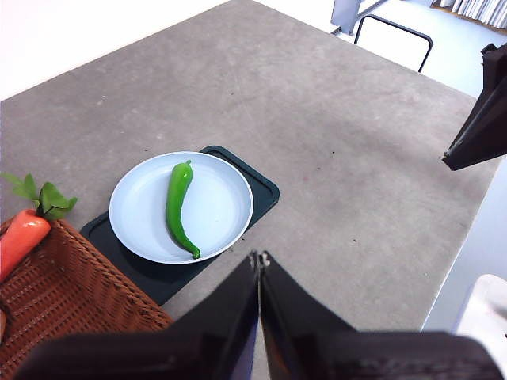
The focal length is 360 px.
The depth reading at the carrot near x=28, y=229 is 0.405 meters.
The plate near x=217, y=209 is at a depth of 0.538 meters.
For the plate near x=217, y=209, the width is 0.199 meters.
